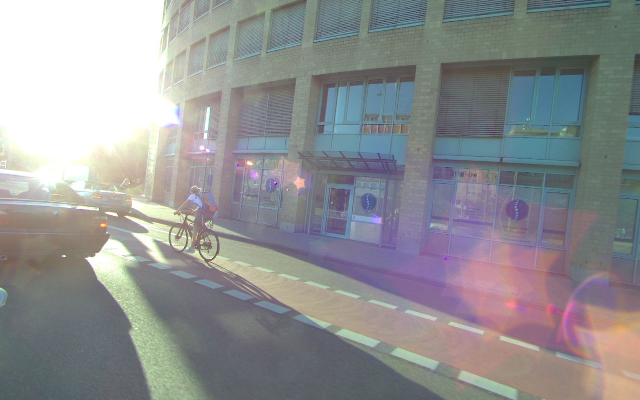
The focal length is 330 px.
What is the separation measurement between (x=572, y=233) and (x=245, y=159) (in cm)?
1468

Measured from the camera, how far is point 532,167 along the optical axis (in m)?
11.5

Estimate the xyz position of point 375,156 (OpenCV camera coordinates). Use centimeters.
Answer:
(231, -174, 1391)

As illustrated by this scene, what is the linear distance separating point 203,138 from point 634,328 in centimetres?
2291

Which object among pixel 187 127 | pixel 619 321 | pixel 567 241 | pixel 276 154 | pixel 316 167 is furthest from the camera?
pixel 187 127

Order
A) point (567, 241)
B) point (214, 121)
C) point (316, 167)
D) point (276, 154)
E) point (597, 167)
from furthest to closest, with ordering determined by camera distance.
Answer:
point (214, 121) → point (276, 154) → point (316, 167) → point (567, 241) → point (597, 167)

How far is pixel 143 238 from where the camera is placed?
975cm

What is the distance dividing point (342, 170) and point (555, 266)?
831 centimetres

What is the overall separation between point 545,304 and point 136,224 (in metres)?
13.6

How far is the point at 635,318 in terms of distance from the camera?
6.88 metres

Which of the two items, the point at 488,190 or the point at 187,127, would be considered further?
the point at 187,127

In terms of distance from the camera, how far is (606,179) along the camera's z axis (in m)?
10.1

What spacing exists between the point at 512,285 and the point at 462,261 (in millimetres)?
3082

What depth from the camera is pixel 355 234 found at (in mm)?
14192

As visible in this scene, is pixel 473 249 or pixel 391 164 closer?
pixel 473 249

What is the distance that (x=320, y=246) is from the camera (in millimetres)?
11869

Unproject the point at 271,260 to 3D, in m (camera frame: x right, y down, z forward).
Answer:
(-1.28, 1.54, 8.79)

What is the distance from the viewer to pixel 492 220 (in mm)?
11916

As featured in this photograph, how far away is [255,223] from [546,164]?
1279cm

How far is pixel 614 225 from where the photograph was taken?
393 inches

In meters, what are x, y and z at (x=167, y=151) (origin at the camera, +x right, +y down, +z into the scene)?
(-12.04, -3.67, 26.59)

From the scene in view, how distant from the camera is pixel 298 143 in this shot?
15.1 meters

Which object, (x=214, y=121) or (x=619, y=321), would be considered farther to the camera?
(x=214, y=121)
